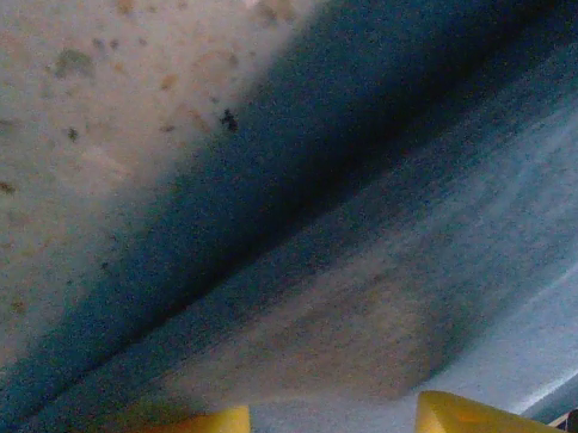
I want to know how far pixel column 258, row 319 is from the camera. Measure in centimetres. 6.8 centimetres.
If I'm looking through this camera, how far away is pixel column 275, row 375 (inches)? 3.2 inches.
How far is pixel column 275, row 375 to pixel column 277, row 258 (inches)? 1.0 inches.
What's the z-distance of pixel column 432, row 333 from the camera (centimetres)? 9.5 centimetres.
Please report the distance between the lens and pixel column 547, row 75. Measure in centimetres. 5.9 centimetres.
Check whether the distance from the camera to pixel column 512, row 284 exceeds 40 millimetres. Yes.
